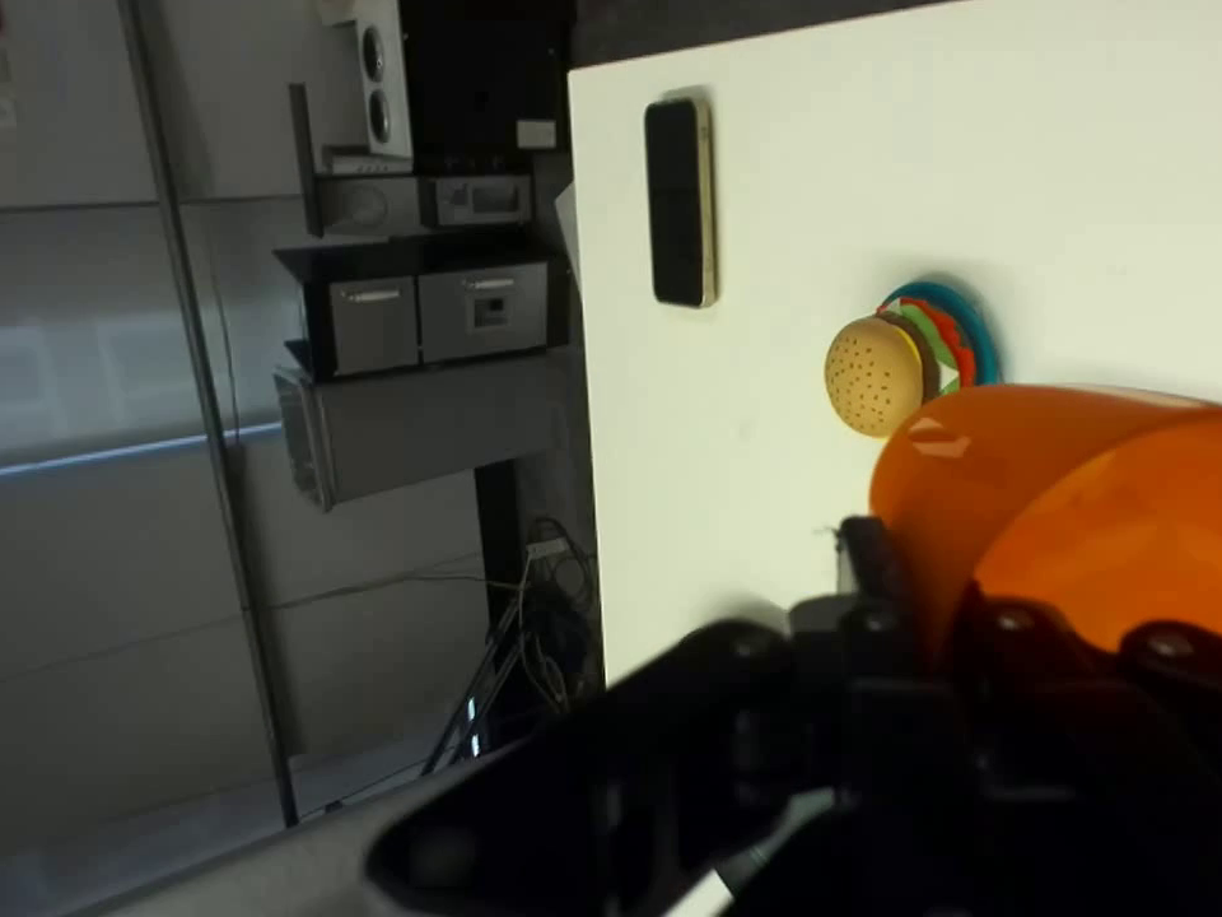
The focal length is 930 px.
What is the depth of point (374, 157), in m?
2.311
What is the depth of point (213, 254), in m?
2.473
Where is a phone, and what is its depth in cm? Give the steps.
Pixel: (677, 119)
Edges: (675, 100), (684, 305)
Size in pixels = sqrt((684 - 675)^2 + (305 - 100)^2) = 205 px
True size: about 14.3 cm
Distance from the camera = focal length * true size / size in pixels = 930 * 14.3 / 205 = 64.9 cm
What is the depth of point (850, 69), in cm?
53.5
